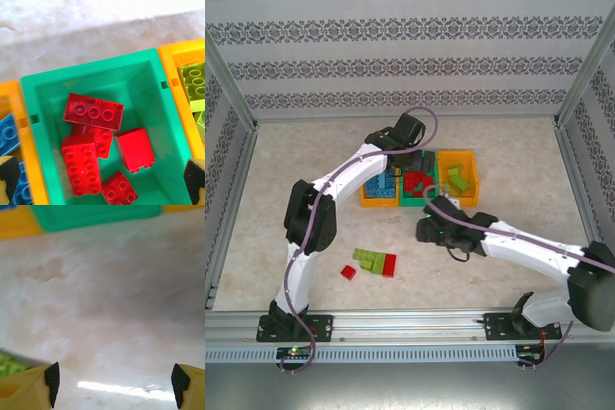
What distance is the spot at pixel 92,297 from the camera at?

Roughly 0.191 m

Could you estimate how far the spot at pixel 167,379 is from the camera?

Roughly 0.160 m

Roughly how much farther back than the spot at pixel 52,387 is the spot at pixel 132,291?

Roughly 0.086 m

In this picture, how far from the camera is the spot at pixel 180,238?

Roughly 0.159 m

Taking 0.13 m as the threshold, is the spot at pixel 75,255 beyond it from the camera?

Yes

